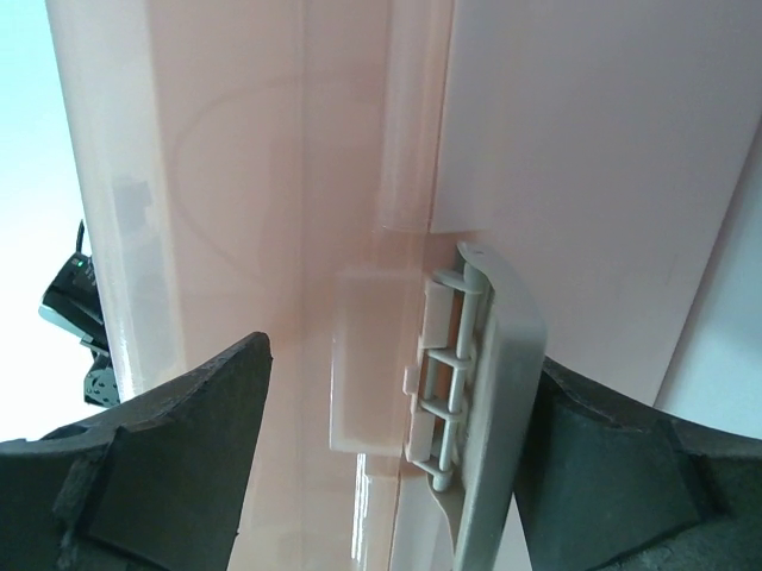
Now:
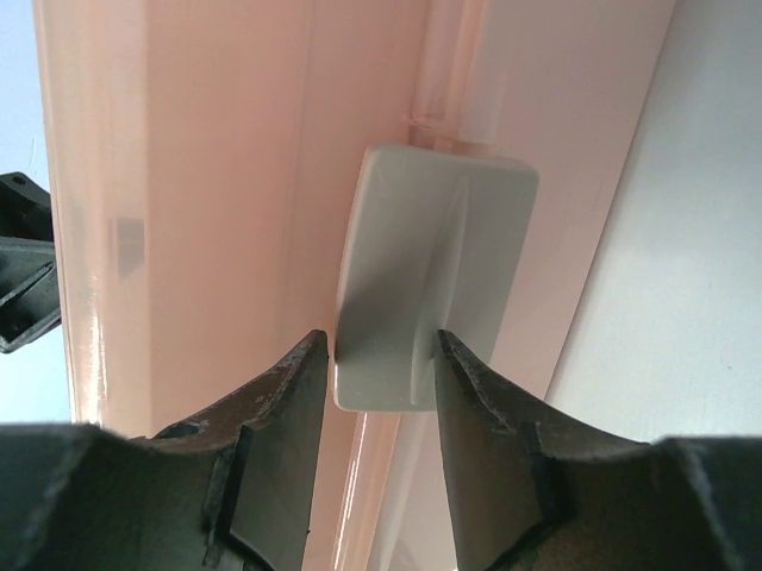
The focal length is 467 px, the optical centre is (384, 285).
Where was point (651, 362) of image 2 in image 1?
hidden
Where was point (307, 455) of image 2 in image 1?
on the gripper
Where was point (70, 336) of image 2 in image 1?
moved
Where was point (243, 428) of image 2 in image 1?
on the gripper
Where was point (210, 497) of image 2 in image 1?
on the gripper
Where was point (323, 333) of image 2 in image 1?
on the gripper
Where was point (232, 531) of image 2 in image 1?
on the gripper
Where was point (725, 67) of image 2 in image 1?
out of view
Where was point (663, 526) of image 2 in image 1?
on the gripper
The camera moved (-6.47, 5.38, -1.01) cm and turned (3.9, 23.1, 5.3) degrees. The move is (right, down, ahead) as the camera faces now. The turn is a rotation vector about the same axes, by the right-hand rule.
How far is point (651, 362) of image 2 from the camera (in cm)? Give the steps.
In image 1: hidden, so can't triangulate
Depth by eye ≈ 20.0 cm
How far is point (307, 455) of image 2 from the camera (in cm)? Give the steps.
In image 1: it moves with the camera, so can't triangulate
Depth by eye ≈ 10.8 cm
